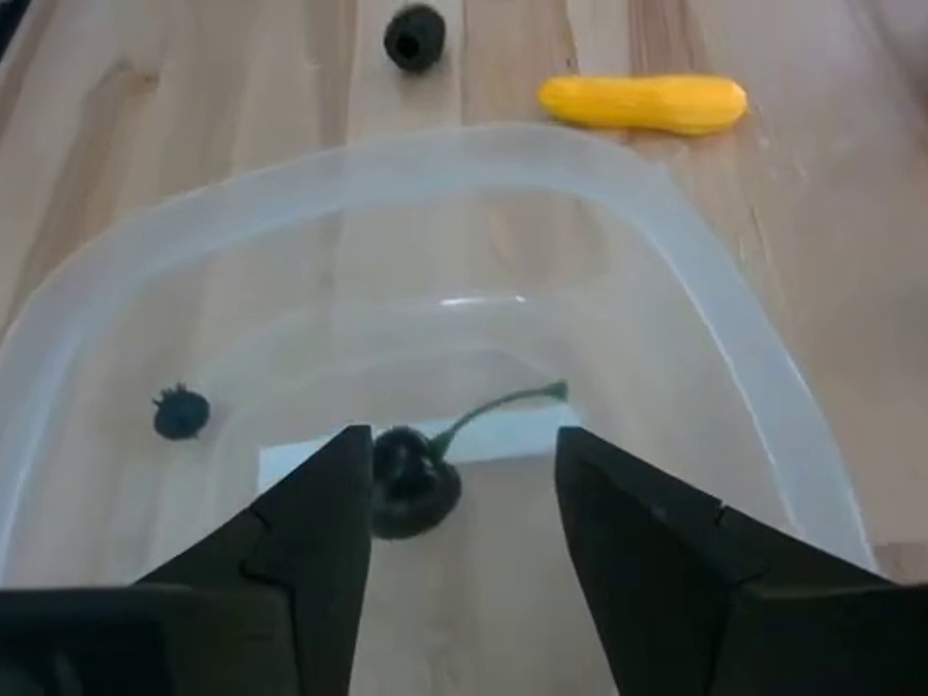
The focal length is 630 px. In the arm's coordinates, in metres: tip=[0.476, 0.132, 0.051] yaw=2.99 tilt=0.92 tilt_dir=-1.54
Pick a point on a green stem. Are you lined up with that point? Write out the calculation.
Green stem: pixel (476, 414)
Going straight down, the gripper lands at: (514, 532)
Error right in the image ≈ -0.008 m
Error up in the image ≈ 0.031 m
Image right, in the arm's axes = (cos(yaw), sin(yaw)) = (cos(2.99), sin(2.99)) = (-0.989, 0.151)
Image up, in the arm's axes = (-sin(yaw), cos(yaw)) = (-0.151, -0.989)
Move = error right × image right + error up × image up = -0.008 × (-0.989, 0.151) + 0.031 × (-0.151, -0.989) = (0.003, -0.032) m
Target = tip + move = (0.476, 0.132) + (0.003, -0.032) = (0.479, 0.100) m
Length of the move = √(0.003² + (-0.032)²) = 0.032 m
Lined up (within 0.02 m)? 0.032 ≥ 0.02, so no
